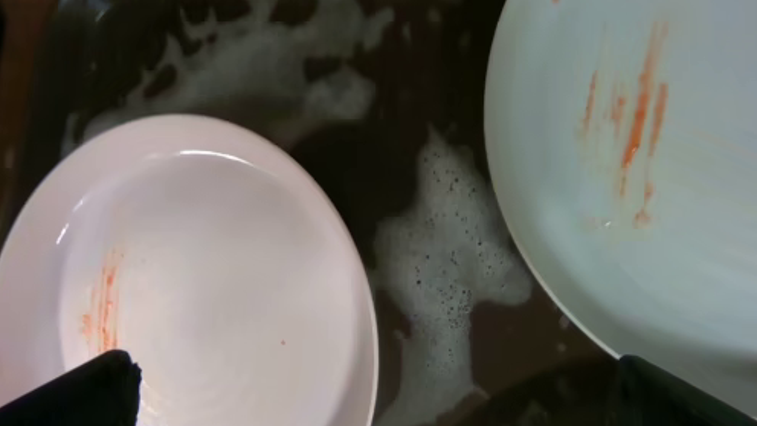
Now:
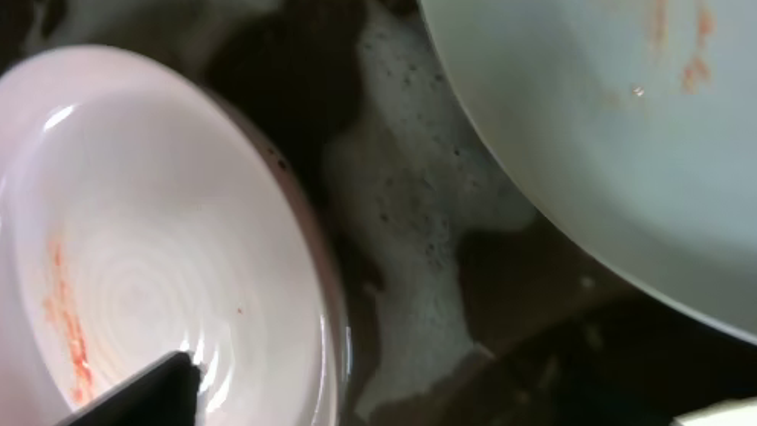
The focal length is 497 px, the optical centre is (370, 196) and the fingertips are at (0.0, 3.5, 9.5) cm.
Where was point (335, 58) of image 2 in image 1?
[398, 162]
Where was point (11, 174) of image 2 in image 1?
[90, 198]
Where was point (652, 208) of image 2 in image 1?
[609, 297]
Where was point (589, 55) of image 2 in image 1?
[578, 195]
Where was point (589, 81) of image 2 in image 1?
[575, 210]
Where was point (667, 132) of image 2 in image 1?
[622, 250]
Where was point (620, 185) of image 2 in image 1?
[589, 278]
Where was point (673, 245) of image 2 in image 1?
[622, 323]
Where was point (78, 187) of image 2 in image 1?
[147, 219]
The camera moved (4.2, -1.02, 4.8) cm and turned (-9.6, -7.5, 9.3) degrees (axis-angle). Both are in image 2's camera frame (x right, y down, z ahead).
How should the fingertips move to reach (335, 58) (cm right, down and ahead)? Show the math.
In image 1: (398, 162)
Lens distortion: small
Corrected for the turn = (398, 162) rotated by (9.6, 7.5, -9.3) degrees = (453, 66)
Shift in x = 453 - 335 = 118 px
Pixels from centre = 453 - 370 = 83 px
Depth = (focal length * move right - pixels from centre * move ahead) / shift = (497 * 4.2 - 83 * 4.8) / 118 = (2087.4 - 398.4) / 118 = 1689 / 118 = 14.3 cm
Right of the camera = (x - centre x) * depth / focal length = (335 - 370) * 14.3 / 497 = -1.0 cm
Down from the camera = (y - centre y) * depth / focal length = (58 - 196) * 14.3 / 497 = -4.0 cm
Offset = (right, down, depth) - fingertips = (-1.0, -4.0, 14.3) - (0.0, 3.5, 9.5) = (-1.0, -7.5, 4.8) cm
Would closing now pinch that exact spot? no
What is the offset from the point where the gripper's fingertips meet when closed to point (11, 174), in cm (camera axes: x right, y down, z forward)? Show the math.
In image 1: (90, 198)
Lens distortion: small
Corrected for the turn = (90, 198) rotated by (9.6, 7.5, -9.3) degrees = (166, 155)
Shift in x = 166 - 11 = 155 px
Pixels from centre = 166 - 370 = -204 px
Depth = (focal length * move right - pixels from centre * move ahead) / shift = (497 * 4.2 - (-204) * 4.8) / 155 = (2087.4 - (-979.2)) / 155 = 3066.6 / 155 = 19.8 cm
Right of the camera: about -14.5 cm
Down from the camera: about -0.9 cm
Offset = (right, down, depth) - fingertips = (-14.5, -0.9, 19.8) - (0.0, 3.5, 9.5) = (-14.5, -4.4, 10.3) cm
Would closing now pinch that exact spot? no
